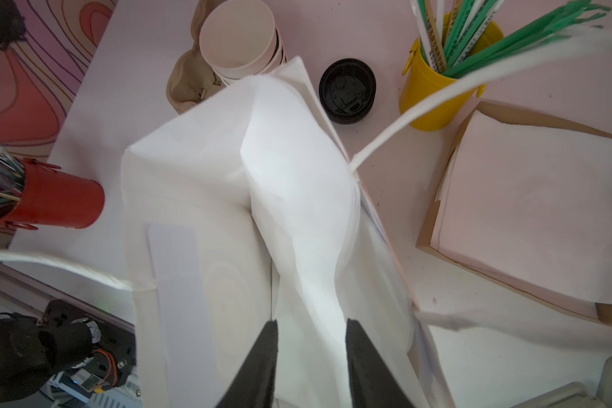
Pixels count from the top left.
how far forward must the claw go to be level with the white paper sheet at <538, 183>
Something like 22.6 cm.
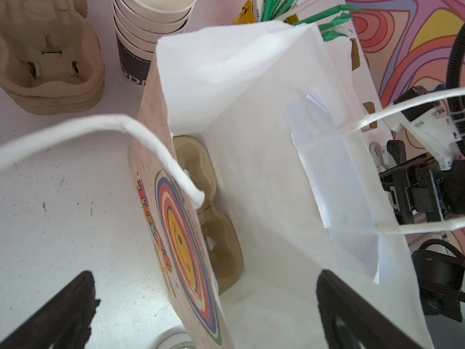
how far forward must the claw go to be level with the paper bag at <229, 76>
Something like 12.9 cm.
